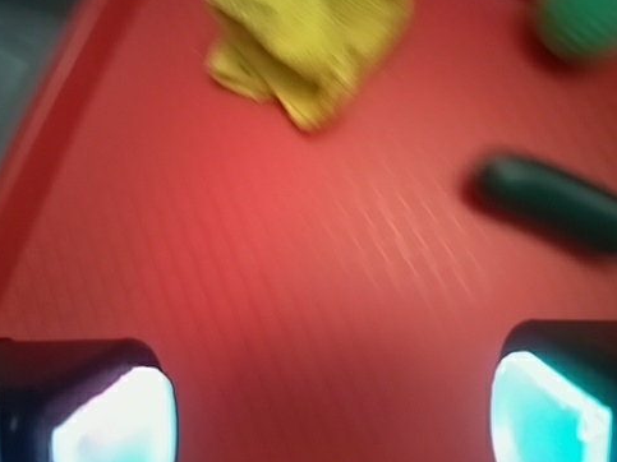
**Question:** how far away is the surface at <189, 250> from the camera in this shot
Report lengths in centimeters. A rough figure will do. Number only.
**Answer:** 18

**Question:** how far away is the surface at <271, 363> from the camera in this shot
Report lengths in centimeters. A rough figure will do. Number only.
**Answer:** 17

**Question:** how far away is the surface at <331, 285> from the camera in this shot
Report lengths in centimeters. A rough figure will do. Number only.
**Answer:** 17

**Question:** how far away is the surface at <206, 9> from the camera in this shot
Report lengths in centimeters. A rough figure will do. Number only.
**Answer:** 19

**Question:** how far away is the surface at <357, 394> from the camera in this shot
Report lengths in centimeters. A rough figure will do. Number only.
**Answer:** 17

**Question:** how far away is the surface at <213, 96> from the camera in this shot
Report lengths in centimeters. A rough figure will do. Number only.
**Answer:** 19

